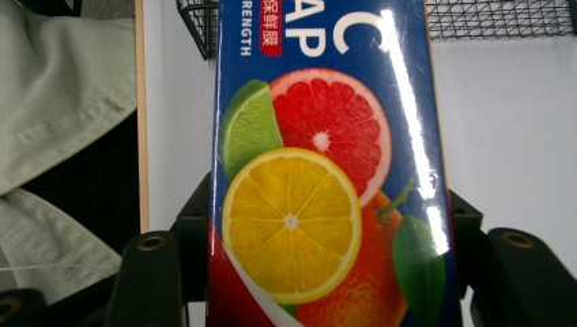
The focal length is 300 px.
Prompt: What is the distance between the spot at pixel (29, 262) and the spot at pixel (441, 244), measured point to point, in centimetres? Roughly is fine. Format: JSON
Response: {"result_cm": 34}

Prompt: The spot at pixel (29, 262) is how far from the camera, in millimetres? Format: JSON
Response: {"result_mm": 264}

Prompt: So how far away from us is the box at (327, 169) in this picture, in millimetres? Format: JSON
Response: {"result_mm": 73}

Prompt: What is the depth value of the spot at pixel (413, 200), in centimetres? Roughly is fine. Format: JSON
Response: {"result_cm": 7}

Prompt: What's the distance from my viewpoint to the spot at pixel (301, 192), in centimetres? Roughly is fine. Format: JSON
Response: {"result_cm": 7}

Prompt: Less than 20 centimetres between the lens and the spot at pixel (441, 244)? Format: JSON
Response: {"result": true}

